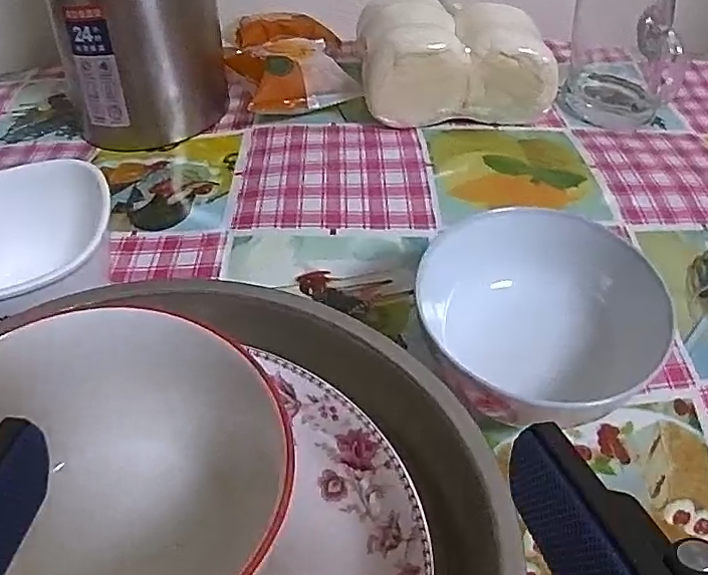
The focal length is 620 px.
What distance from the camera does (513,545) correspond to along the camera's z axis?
6.56 inches

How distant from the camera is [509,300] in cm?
28.7

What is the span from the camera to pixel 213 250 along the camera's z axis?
0.346 m

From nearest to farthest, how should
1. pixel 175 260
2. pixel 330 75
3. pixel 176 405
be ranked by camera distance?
pixel 176 405
pixel 175 260
pixel 330 75

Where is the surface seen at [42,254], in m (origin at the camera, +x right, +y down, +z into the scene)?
(-0.180, -0.018, 0.327)

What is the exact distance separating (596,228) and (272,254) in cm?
17.5

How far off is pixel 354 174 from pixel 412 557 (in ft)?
0.903

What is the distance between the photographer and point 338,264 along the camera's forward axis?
0.340 metres

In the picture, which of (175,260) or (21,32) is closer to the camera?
(175,260)

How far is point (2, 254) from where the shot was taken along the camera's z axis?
31.3 cm

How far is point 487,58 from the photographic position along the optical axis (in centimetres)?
40.7

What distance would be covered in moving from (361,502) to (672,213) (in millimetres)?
295

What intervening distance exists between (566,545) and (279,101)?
0.399 m

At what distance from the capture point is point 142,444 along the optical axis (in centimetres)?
19.2

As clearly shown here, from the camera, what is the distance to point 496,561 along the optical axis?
6.47 inches

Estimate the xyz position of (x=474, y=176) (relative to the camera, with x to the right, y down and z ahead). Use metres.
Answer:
(0.080, -0.072, 0.395)

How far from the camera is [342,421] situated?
0.205 m

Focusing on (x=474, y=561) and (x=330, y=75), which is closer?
(x=474, y=561)

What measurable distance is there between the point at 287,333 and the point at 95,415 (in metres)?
0.078

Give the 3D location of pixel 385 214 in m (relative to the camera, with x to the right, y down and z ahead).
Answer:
(0.019, -0.044, 0.369)

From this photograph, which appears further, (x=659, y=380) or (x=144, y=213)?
(x=144, y=213)

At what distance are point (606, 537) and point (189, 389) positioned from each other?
13.6cm

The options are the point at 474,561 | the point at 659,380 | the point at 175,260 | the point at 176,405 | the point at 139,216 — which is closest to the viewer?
the point at 474,561
